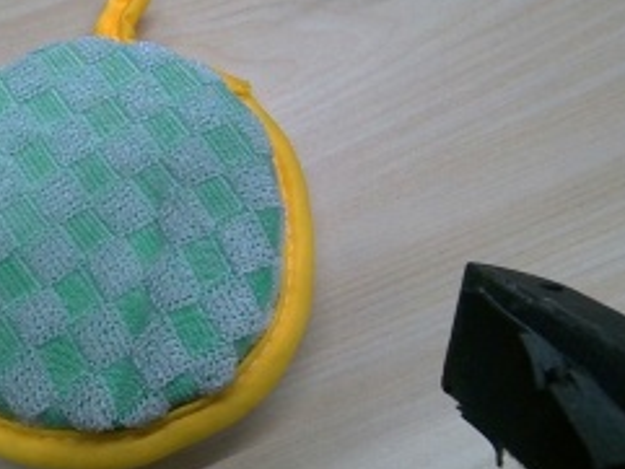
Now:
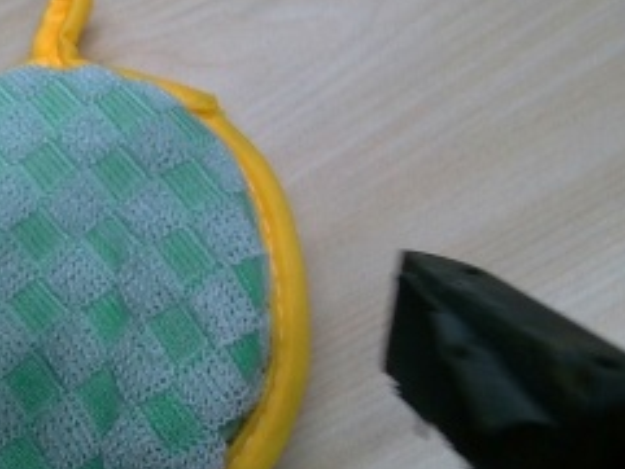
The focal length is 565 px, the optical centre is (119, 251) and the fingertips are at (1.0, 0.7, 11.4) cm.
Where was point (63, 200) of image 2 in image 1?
[117, 146]
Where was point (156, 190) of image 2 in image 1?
[198, 145]
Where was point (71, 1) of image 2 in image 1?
out of view
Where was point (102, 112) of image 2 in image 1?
[156, 80]
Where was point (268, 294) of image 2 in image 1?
[283, 241]
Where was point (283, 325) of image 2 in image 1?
[292, 273]
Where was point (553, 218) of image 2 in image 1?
[528, 217]
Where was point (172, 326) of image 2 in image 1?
[202, 253]
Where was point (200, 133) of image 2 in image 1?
[238, 105]
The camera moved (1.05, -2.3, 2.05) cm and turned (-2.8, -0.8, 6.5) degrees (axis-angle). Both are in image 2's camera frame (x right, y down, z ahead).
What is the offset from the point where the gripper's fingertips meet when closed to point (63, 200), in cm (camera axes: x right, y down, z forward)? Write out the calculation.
Same point in image 1: (117, 146)
Lens distortion: small
Without the rotation = (117, 146) rotated by (2.8, 0.8, -6.5) degrees = (111, 118)
Disparity in y = 118 - 200 = -82 px
Pixels from centre = 118 - 251 = -133 px
Depth = (focal length × move down - pixels from centre × move ahead) / disparity = (565 × (-2.3) - (-133) × 2.05) / (-82) = (-1299.5 - (-272.65)) / (-82) = -1026.85 / (-82) = 12.5 cm
Right of the camera = (x - centre x) × depth / focal length = (63 - 119) × 12.5 / 565 = -1.2 cm
Down from the camera = (y - centre y) × depth / focal length = (200 - 251) × 12.5 / 565 = -1.1 cm
From the fingertips = (right, down, depth) - fingertips = (-1.2, -1.1, 12.5) - (1.0, 0.7, 11.4) = (-2.2, -1.8, 1.1) cm
Between the fingers? no
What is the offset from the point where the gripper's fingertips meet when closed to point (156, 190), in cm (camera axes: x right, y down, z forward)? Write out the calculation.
Same point in image 1: (198, 145)
Lens distortion: small
Without the rotation = (198, 145) rotated by (2.8, 0.8, -6.5) degrees = (193, 107)
Disparity in y = 107 - 190 = -83 px
Pixels from centre = 107 - 251 = -144 px
Depth = (focal length × move down - pixels from centre × move ahead) / disparity = (565 × (-2.3) - (-144) × 2.05) / (-83) = (-1299.5 - (-295.2)) / (-83) = -1004.3 / (-83) = 12.1 cm
Right of the camera = (x - centre x) × depth / focal length = (156 - 119) × 12.1 / 565 = 0.8 cm
Down from the camera = (y - centre y) × depth / focal length = (190 - 251) × 12.1 / 565 = -1.3 cm
From the fingertips = (right, down, depth) - fingertips = (0.8, -1.3, 12.1) - (1.0, 0.7, 11.4) = (-0.2, -2.0, 0.7) cm
Between the fingers? maybe
